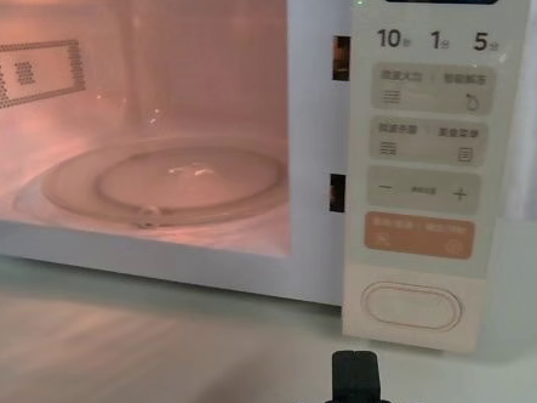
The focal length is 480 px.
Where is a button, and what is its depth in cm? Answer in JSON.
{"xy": [394, 304], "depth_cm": 28.0}
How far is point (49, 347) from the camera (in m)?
0.299
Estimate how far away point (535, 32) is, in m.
0.501
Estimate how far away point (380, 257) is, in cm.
27.0
